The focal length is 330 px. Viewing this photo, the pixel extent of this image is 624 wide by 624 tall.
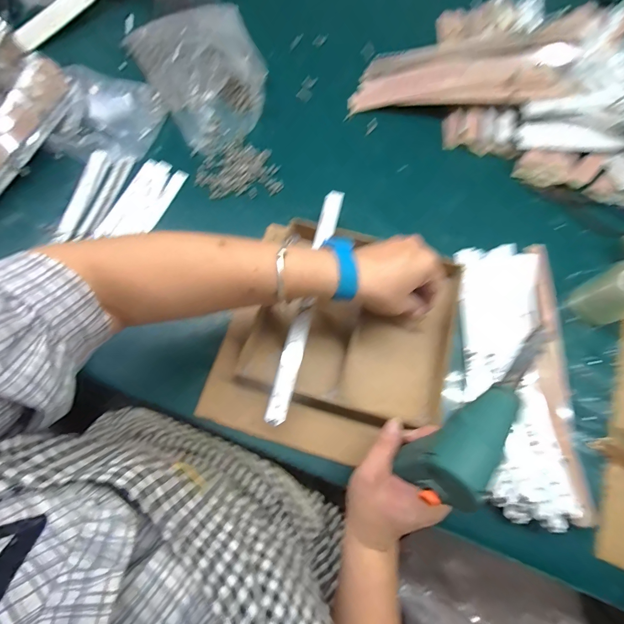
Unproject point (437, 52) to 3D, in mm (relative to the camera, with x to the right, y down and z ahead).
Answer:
(200, -414, 532)

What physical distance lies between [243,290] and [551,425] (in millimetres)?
346

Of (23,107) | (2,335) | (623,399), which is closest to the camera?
(2,335)

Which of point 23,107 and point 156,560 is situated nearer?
point 156,560

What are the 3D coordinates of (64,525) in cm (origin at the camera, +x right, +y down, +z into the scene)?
(-12.4, 10.7, 16.8)

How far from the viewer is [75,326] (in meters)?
0.231

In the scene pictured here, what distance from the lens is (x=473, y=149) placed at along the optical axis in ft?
1.662

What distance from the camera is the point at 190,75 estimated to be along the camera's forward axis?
1.672ft

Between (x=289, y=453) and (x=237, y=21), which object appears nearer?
(x=289, y=453)

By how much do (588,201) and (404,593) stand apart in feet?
2.377

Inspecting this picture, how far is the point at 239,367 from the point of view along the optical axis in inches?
14.38

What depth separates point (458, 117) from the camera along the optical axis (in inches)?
19.79

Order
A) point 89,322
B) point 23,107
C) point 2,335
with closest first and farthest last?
point 2,335
point 89,322
point 23,107

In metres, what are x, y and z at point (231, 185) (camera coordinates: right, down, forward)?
(-0.115, -0.180, 0.476)

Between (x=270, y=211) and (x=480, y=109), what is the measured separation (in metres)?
0.356

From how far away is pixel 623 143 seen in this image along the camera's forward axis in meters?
0.459

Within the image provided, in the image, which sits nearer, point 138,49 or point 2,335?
point 2,335

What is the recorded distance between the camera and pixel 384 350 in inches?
15.91

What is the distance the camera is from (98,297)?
248 mm

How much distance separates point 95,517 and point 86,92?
0.573 m

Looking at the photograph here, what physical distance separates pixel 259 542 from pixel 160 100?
604mm

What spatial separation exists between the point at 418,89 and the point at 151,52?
42.2 centimetres

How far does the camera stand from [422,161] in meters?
0.497
